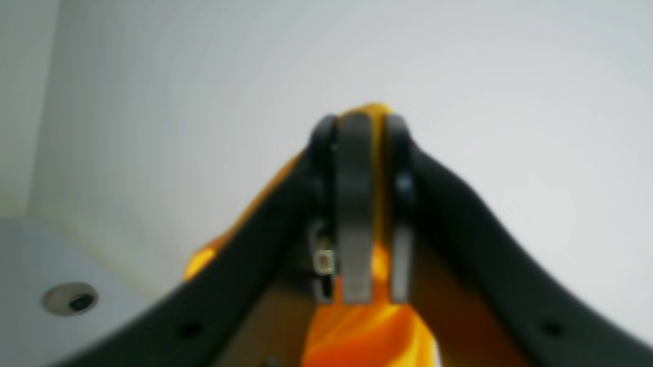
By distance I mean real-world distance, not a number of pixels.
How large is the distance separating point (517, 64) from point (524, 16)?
0.163 ft

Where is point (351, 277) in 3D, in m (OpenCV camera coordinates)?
(0.006, 0.021, 0.102)

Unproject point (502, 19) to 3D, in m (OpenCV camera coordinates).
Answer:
(0.190, -0.177, 0.457)

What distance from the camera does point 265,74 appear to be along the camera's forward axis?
2.002ft

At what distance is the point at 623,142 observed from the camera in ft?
1.383

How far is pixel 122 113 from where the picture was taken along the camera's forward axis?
2.454 feet

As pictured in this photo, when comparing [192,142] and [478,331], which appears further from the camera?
[192,142]

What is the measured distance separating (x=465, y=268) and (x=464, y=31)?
46.7cm

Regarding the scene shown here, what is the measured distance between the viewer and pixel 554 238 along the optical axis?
469 mm

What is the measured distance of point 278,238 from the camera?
8.1 cm

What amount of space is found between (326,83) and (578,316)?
0.532 metres

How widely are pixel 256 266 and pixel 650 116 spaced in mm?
475

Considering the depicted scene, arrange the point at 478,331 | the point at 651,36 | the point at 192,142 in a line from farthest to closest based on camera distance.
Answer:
1. the point at 192,142
2. the point at 651,36
3. the point at 478,331

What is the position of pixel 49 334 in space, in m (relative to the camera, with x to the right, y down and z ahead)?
(-0.398, 0.218, 0.698)

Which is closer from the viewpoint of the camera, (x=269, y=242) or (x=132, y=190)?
(x=269, y=242)

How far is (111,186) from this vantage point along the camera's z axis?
787 mm

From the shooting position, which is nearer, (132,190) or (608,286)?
(608,286)

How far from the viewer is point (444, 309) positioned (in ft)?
0.268

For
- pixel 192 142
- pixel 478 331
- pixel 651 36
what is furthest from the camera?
pixel 192 142

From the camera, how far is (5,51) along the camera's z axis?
2.578 feet

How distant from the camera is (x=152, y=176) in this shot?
2.426 feet

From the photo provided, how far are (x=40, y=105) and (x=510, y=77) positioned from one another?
0.807 metres

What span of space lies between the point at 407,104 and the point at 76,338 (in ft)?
1.938
